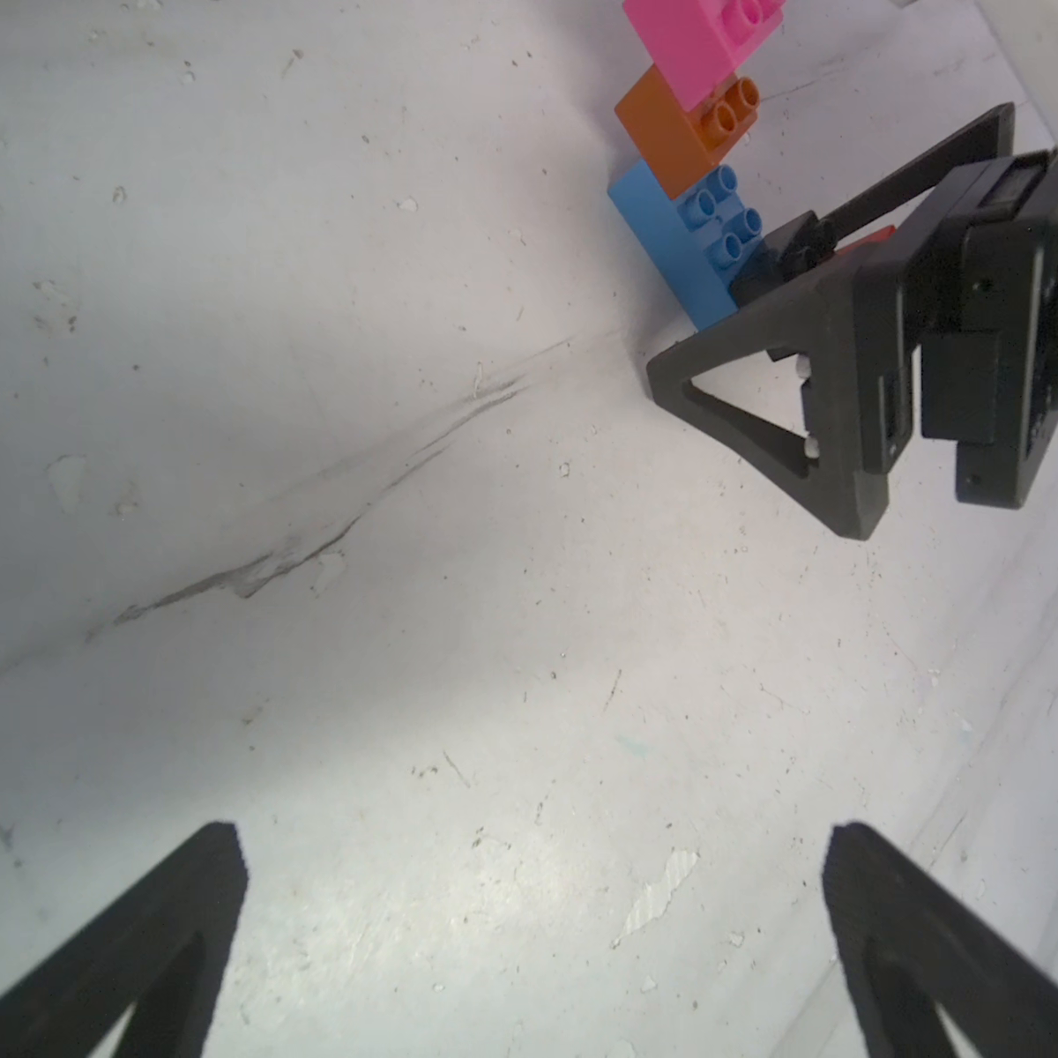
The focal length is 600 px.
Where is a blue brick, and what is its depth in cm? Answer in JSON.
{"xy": [700, 233], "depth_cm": 19.8}
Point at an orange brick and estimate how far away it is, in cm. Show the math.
Location: (682, 141)
Endpoints: (642, 77), (726, 152)
Size in pixels = sqrt((726 - 642)**2 + (152 - 77)**2) = 113 px
True size ~ 3.3 cm
Depth = focal length * true size / size in pixels = 600 * 3.3 / 113 = 17.5 cm
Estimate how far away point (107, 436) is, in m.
0.128
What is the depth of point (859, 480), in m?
0.150
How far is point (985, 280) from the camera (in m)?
0.126
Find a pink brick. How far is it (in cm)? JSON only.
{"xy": [700, 38], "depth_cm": 15.4}
